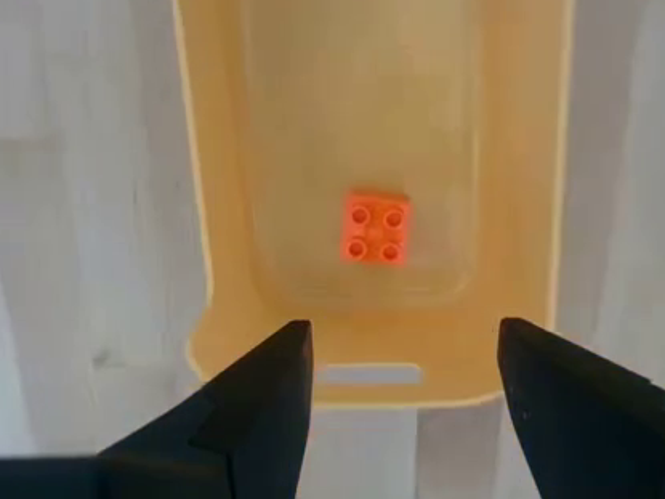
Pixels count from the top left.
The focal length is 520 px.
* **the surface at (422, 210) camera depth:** 26.5 centimeters
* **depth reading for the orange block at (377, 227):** 25.2 centimeters
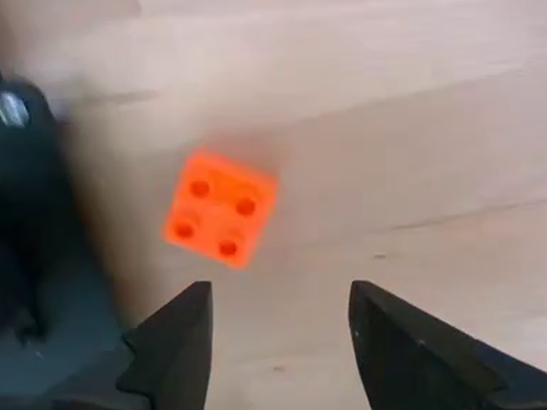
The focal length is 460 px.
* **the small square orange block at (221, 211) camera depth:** 16.5 centimeters
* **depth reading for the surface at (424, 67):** 16.7 centimeters
